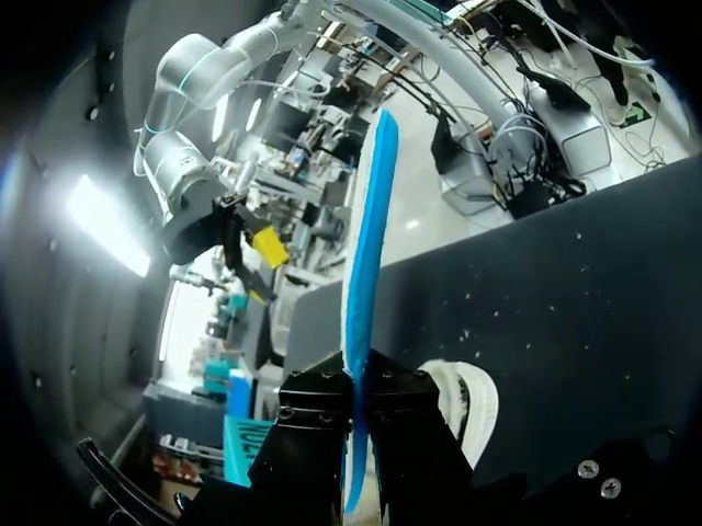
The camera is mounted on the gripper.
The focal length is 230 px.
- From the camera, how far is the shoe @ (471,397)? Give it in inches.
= 5.4
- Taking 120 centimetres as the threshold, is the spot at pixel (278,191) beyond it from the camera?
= Yep
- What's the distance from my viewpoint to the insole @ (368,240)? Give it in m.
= 0.089
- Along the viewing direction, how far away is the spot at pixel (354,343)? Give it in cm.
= 8.9
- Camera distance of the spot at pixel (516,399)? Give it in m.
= 0.134
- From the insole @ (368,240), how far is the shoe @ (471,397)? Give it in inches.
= 5.4
